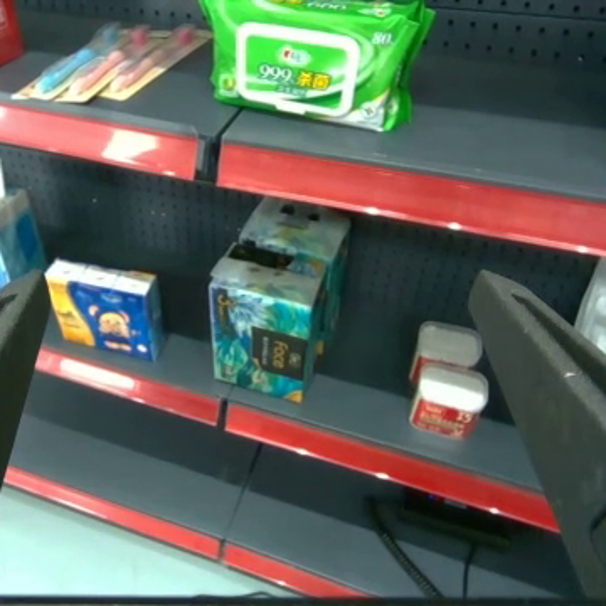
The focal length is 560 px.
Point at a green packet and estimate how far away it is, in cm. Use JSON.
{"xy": [313, 58], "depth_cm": 49.1}
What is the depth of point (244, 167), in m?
0.51
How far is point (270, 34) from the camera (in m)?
0.49
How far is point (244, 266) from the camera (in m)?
0.69
